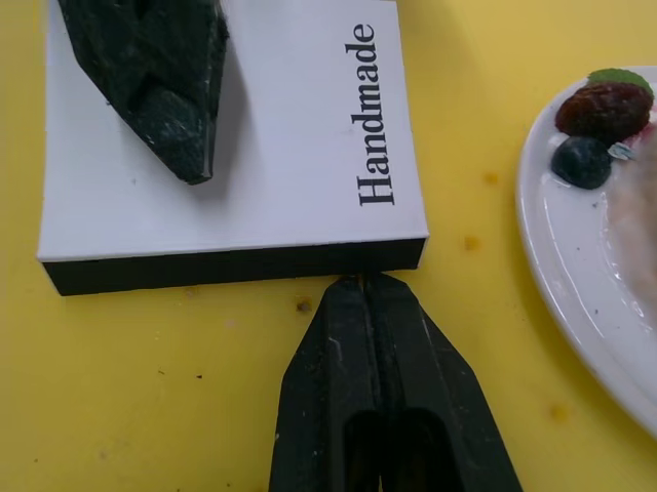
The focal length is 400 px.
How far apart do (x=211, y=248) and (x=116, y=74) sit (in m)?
0.038

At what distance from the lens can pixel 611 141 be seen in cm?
10.4

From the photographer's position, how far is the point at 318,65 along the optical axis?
0.334 feet

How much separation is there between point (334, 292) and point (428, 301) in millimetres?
27

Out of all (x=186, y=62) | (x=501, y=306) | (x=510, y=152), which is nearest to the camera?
(x=186, y=62)

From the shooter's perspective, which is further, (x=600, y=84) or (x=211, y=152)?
(x=600, y=84)

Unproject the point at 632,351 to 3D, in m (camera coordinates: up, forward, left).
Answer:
(-0.024, 0.087, -0.067)

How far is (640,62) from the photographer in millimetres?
145

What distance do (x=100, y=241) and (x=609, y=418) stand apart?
0.397ft

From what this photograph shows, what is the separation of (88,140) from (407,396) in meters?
0.085

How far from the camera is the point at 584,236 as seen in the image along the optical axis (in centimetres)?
9.8

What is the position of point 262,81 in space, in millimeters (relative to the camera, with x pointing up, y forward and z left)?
(40, 98, 16)

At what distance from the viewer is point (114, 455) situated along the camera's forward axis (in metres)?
0.080

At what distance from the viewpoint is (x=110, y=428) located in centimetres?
8.2

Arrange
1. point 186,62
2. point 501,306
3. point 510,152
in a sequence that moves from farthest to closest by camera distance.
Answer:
point 510,152 > point 501,306 > point 186,62

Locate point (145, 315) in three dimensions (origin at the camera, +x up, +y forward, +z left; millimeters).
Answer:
(-17, 92, 42)

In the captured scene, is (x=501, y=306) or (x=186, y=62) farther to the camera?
(x=501, y=306)

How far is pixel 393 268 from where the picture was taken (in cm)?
10.0

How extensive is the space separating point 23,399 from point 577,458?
120 millimetres

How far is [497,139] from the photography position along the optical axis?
12.3 cm

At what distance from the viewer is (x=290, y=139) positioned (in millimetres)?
95

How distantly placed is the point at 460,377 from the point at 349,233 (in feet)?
0.127

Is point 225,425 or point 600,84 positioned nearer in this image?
point 225,425
